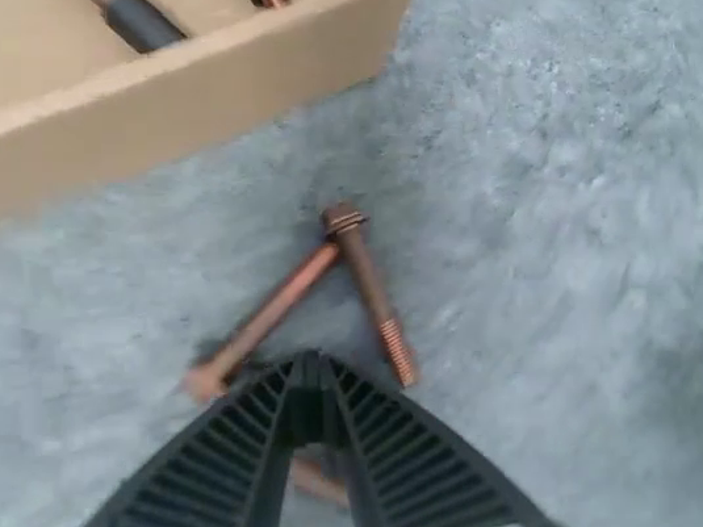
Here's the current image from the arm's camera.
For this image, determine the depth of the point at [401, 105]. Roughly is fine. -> 25 cm.
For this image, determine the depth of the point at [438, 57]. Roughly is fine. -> 26 cm.
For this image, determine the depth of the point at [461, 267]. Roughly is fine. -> 24 cm.
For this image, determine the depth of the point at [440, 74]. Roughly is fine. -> 26 cm.
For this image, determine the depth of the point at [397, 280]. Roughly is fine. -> 24 cm.
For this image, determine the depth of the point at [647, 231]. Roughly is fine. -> 26 cm.
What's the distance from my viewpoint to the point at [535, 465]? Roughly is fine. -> It's about 23 cm away.
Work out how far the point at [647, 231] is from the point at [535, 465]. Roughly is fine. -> My estimate is 11 cm.
